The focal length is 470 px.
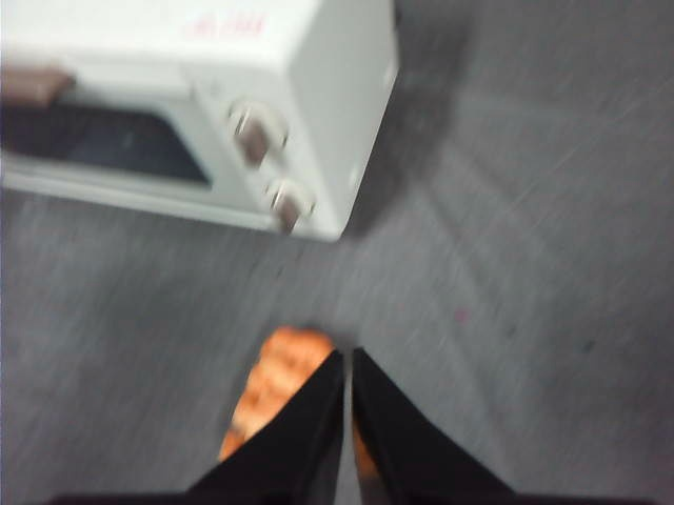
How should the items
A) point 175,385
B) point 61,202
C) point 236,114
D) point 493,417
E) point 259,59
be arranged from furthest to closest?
1. point 61,202
2. point 175,385
3. point 493,417
4. point 236,114
5. point 259,59

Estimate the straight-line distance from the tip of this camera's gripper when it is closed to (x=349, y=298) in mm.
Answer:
267

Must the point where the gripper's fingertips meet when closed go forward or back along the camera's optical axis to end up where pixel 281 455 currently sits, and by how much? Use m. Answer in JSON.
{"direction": "back", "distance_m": 0.048}

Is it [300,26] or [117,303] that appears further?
[117,303]

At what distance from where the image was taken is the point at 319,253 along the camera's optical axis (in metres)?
0.417

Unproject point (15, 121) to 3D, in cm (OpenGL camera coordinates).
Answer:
(-26.7, 10.5, -38.5)

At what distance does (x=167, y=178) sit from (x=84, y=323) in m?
0.153

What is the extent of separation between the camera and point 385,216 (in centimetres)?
42.5

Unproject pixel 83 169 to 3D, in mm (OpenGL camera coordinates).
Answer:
(-233, 72, -425)

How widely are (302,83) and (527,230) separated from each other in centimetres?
23.4

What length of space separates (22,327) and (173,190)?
188 millimetres

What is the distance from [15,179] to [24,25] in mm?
252

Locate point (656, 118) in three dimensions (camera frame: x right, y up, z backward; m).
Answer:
(0.280, 0.120, -0.429)

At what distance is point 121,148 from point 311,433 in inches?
13.95

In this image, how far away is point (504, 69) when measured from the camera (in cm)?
48.8

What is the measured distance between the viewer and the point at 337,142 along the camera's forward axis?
12.92 inches

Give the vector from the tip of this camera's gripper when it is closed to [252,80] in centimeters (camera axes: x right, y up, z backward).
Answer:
(-4.9, 11.9, -12.4)

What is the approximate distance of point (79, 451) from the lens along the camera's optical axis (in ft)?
1.187

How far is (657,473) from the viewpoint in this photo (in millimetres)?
297

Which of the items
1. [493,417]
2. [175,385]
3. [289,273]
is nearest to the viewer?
[493,417]

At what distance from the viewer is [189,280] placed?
0.425 metres

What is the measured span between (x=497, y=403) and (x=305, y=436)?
286 mm

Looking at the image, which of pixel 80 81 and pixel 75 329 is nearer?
pixel 80 81

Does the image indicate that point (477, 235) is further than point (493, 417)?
Yes

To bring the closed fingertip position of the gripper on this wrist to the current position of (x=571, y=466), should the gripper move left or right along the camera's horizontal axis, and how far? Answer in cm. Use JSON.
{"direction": "right", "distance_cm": 14.4}

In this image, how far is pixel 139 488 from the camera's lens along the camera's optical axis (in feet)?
1.119

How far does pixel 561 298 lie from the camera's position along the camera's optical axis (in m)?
0.362
